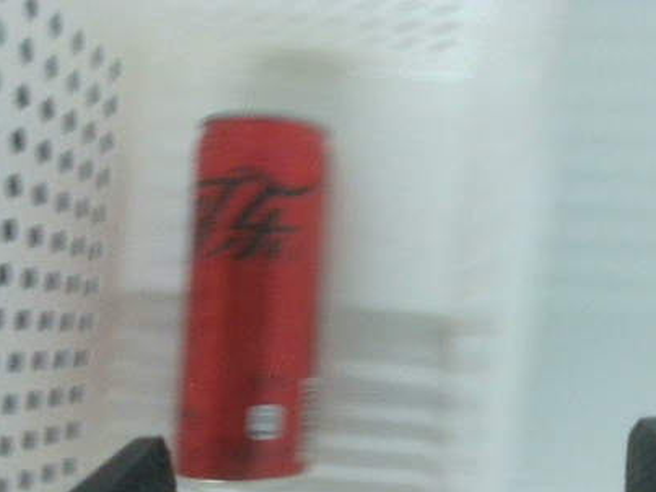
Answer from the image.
Tell me if the red soda can would slide into a 1 inch opening without touching the sides. Reply YES or NO. Answer: NO
Give me a length estimate for the red soda can. Answer in a sentence. Answer: I'd say 5 inches.
Depth of the red soda can from the viewer? Tell me briefly. Answer: About 10 inches.
